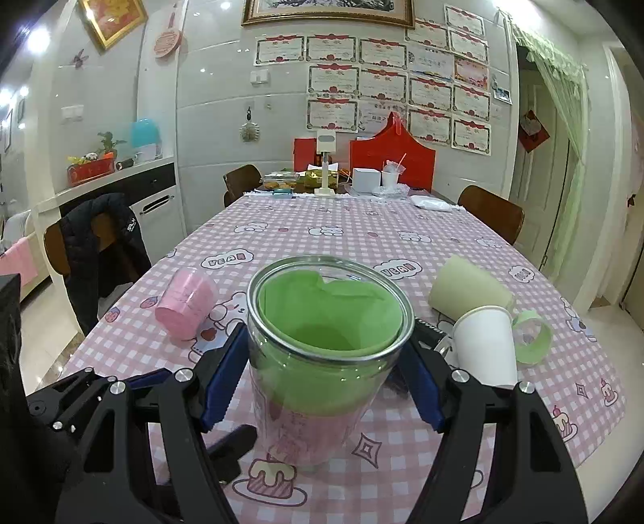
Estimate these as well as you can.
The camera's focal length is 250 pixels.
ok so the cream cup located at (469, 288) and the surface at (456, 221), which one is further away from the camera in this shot The surface at (456, 221)
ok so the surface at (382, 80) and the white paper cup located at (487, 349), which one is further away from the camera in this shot The surface at (382, 80)
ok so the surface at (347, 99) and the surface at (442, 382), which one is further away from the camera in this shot The surface at (347, 99)
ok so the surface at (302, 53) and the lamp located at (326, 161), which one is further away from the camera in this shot The surface at (302, 53)
